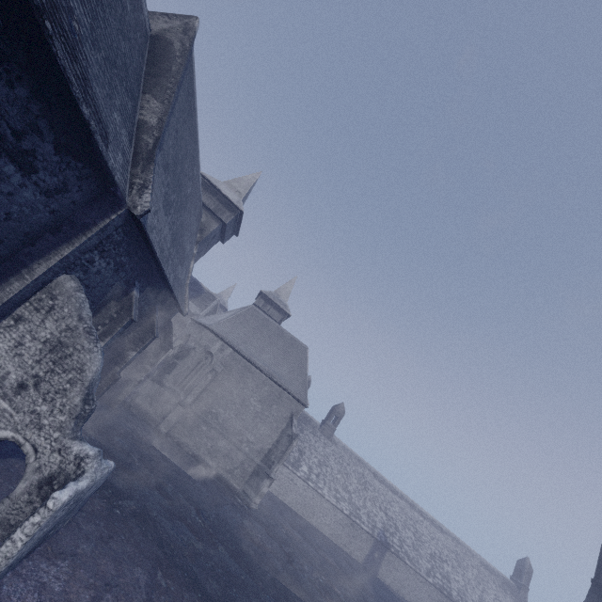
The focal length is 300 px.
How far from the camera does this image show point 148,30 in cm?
955

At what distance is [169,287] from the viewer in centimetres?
1416

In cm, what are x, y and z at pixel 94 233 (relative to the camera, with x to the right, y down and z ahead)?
(-536, -175, 782)

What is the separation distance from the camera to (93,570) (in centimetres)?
708

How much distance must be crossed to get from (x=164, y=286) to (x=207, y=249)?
10172mm

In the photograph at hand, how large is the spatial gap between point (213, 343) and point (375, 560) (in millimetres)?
29988

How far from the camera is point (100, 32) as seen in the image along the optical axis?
599 centimetres

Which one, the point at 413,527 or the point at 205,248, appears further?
the point at 413,527

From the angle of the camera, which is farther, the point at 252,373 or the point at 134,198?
the point at 252,373

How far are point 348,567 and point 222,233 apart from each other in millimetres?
30548

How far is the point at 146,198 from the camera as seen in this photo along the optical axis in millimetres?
8297

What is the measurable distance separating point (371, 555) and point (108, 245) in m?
39.7

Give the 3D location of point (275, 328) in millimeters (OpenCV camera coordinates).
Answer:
(-2400, 2574, 27922)

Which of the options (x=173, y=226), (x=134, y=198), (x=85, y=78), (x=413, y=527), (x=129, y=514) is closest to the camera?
(x=85, y=78)

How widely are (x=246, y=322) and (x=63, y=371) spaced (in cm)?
1970

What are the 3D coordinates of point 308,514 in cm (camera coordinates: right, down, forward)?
(84, 2248, 3177)

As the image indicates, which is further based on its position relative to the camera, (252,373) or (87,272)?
(252,373)

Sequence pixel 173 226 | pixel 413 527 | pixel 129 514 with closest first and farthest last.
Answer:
pixel 129 514, pixel 173 226, pixel 413 527

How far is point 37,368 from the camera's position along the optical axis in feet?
23.5

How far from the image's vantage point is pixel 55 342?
24.1 feet

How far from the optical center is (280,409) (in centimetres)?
2297

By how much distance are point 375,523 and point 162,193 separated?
131ft

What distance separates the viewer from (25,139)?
548 cm
